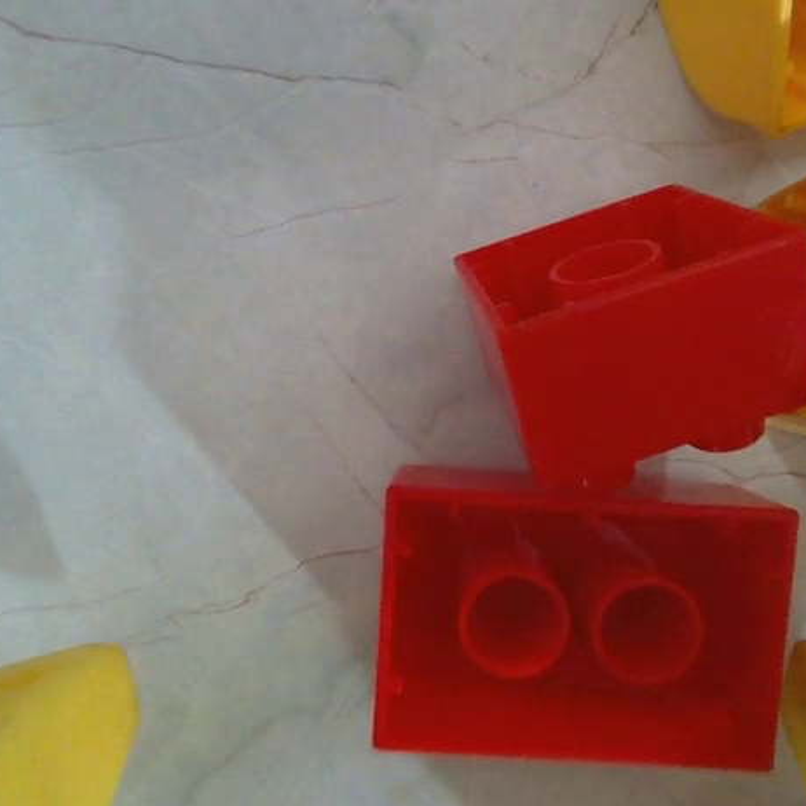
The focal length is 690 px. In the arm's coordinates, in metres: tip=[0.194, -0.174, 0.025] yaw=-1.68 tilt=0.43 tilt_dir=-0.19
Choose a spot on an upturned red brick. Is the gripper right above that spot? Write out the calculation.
Upturned red brick: pixel (585, 618)
Spot straight below the gripper: (458, 680)
Gap right in the picture ≈ 0.016 m
Gap up in the picture ≈ 0.011 m
Picture right, in the arm's axes = (cos(yaw), sin(yaw)) = (cos(-1.68), sin(-1.68)) = (-0.109, -0.994)
Picture up, in the arm's axes = (-sin(yaw), cos(yaw)) = (0.994, -0.109)
Move = gap right * picture right + gap up * picture up = 0.016 * (-0.109, -0.994) + 0.011 * (0.994, -0.109) = (0.009, -0.017) m
New position = tip + move = (0.194, -0.174) + (0.009, -0.017) = (0.203, -0.191) m
Distance to move = sqrt(0.009^2 + (-0.017)^2) = 0.019 m
Lined up (within 0.02 m)? 0.019 < 0.02, so yes
